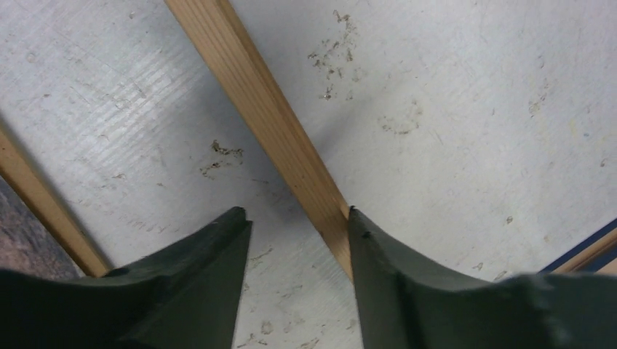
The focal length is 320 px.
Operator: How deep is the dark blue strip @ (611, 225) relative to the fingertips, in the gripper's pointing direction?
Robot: 4.3 cm.
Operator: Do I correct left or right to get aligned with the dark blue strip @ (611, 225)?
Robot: Right.
